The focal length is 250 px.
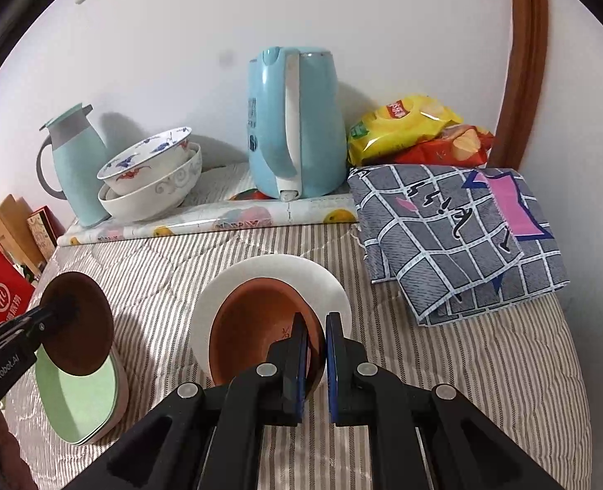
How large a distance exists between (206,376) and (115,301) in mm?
179

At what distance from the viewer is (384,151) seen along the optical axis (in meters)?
0.337

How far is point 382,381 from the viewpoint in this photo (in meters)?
0.068

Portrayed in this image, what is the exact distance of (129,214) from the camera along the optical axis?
0.311 m

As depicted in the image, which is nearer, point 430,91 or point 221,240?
point 221,240

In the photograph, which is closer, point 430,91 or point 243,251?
point 243,251

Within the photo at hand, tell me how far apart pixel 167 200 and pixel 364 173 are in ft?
0.883

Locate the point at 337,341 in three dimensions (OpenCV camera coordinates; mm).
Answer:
(14, 37, 91)

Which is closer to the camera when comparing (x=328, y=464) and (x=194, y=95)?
(x=328, y=464)

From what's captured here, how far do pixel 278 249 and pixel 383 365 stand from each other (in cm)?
17.3

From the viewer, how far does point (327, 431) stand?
0.163m

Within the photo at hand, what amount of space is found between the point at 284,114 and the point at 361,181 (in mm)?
109

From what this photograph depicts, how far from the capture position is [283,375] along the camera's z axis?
7.6 cm

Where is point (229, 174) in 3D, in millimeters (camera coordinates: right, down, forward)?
(-129, -126, 434)

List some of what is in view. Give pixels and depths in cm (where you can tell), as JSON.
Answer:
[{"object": "green plate", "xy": [81, 403]}, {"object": "reddish-brown bowl", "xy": [254, 329], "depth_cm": 13.1}, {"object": "white bowl", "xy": [238, 279]}, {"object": "folded checked cloth", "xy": [456, 234], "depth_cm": 23.9}, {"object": "dark brown bowl", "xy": [81, 321]}]

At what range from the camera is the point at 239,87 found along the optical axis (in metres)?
0.369

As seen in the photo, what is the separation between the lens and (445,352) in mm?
193

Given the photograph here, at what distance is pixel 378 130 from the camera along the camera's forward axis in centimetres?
33.1
